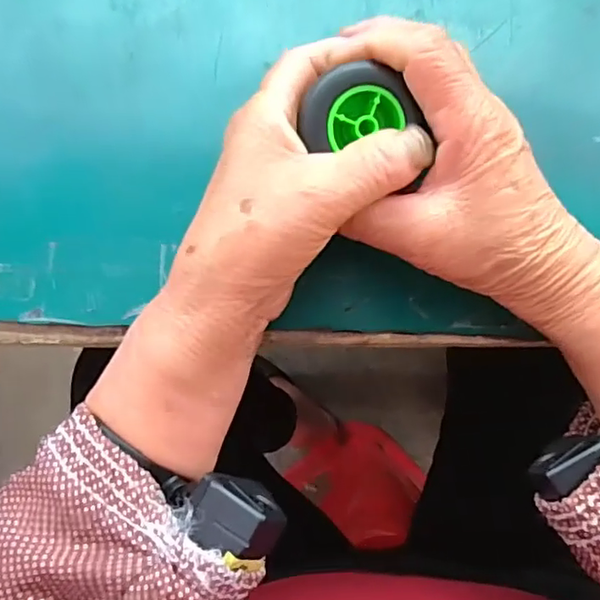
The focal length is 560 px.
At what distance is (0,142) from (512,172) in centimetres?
24.0

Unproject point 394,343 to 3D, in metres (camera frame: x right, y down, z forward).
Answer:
(0.044, 0.021, 0.263)

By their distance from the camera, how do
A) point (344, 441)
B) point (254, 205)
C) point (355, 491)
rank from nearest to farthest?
point (254, 205), point (355, 491), point (344, 441)

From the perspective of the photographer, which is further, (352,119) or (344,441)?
(344,441)

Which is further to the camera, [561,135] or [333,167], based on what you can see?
[561,135]

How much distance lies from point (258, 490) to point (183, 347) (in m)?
0.064

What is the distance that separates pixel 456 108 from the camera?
0.675 ft

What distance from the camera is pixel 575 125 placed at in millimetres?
282

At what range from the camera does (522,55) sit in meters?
0.293

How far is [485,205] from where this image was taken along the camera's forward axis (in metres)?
0.209

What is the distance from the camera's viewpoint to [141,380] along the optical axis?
214 mm

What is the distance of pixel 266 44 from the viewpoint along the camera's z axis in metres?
0.293

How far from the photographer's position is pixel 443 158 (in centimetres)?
21.4

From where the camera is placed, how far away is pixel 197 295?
0.677 ft

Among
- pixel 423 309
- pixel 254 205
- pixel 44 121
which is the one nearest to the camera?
pixel 254 205

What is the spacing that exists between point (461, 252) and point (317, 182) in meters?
0.062

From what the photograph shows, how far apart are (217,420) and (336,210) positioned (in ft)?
0.327

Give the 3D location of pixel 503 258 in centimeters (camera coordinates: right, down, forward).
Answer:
(7.7, -1.6, 21.2)

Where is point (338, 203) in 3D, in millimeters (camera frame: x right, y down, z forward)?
(14, -34, 201)

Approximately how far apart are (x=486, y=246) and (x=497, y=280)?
1.7 cm

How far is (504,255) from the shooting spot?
0.695ft

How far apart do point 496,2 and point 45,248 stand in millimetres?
261
